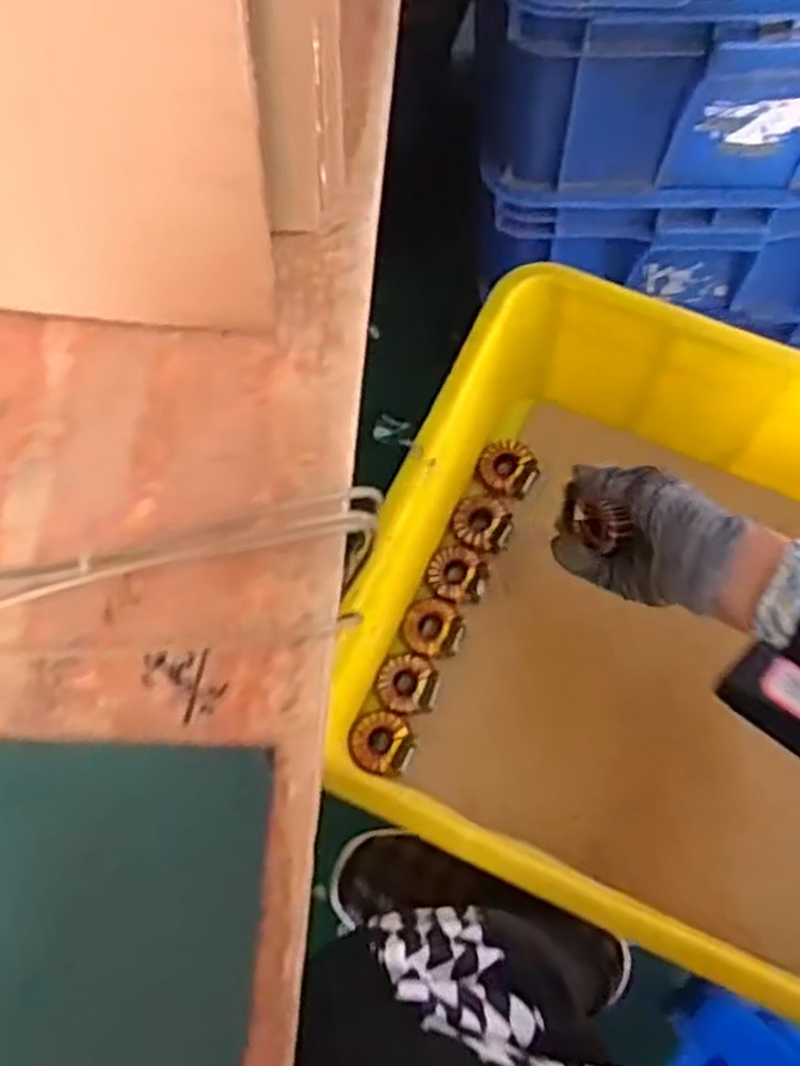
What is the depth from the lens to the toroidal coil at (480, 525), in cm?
79.1
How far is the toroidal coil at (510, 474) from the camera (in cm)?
81.1
